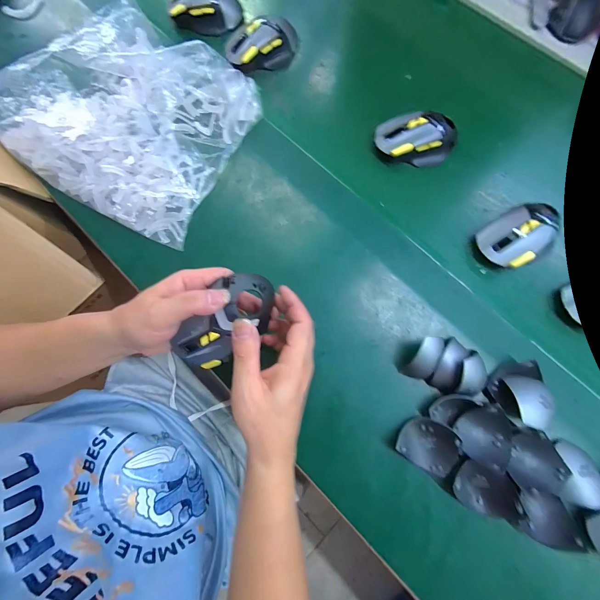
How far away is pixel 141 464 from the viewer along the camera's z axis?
29.9 cm

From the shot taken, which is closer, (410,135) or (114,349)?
(114,349)

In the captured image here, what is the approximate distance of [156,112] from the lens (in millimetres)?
405

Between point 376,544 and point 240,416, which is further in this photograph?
point 376,544

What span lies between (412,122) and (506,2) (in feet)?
1.032

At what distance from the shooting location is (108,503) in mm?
261

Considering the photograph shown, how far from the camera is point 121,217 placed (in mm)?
375

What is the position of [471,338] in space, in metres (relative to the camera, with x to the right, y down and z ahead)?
(0.214, 0.048, 0.342)

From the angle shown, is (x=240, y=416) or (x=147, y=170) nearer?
(x=240, y=416)

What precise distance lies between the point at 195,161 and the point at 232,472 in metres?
0.453

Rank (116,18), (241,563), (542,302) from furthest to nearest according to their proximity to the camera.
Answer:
(116,18), (542,302), (241,563)

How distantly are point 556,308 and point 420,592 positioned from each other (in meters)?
0.366

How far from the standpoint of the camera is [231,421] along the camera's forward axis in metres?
0.430

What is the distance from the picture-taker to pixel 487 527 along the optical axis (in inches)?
11.68

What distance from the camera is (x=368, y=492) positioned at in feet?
1.028

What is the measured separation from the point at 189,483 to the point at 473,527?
31.7 centimetres

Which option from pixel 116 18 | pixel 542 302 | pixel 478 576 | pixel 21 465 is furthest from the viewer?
pixel 116 18

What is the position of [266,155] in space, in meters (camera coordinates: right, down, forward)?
(-0.049, -0.208, 0.396)

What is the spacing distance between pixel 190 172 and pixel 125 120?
128mm

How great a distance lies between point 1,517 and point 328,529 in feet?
3.198

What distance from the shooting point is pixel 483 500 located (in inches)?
11.77

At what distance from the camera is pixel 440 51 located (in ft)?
1.546

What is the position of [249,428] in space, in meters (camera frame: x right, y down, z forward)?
(-0.043, 0.110, 0.235)
